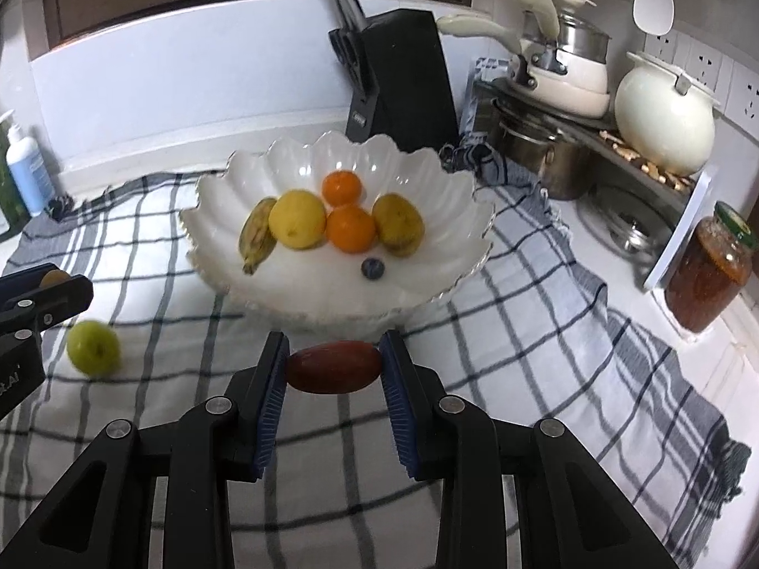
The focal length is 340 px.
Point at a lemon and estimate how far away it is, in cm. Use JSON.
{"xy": [298, 220], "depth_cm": 31.0}
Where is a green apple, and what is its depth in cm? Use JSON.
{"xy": [94, 348], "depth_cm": 21.1}
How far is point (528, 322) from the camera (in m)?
0.272
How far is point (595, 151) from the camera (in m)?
0.386
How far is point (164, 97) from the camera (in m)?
0.438
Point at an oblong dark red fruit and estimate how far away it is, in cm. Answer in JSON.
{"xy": [334, 367], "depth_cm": 10.9}
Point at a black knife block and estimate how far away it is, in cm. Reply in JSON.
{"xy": [401, 77], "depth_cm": 39.3}
